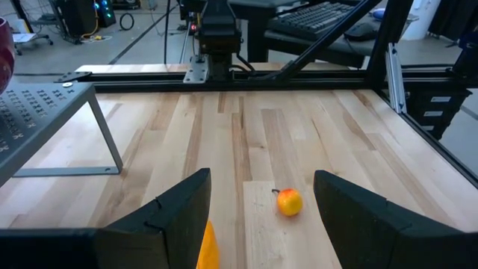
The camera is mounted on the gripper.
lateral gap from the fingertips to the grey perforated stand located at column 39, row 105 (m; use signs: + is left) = +0.208
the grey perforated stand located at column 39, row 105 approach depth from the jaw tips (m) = 0.133
